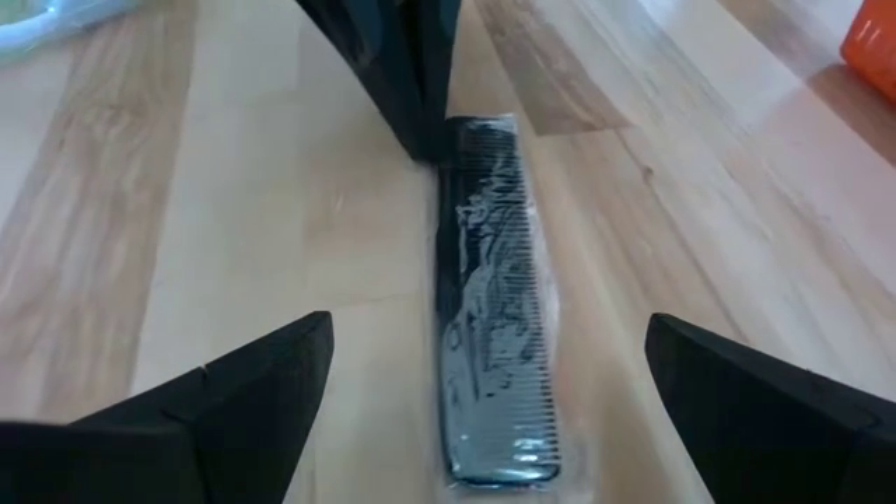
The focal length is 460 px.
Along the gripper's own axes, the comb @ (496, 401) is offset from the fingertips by 2 mm to the right, 19 mm down and 2 mm back.
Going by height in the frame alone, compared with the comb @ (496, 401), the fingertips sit higher.
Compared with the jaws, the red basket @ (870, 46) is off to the right.
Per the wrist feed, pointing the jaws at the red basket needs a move up.
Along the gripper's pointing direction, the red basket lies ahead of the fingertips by 121 mm.
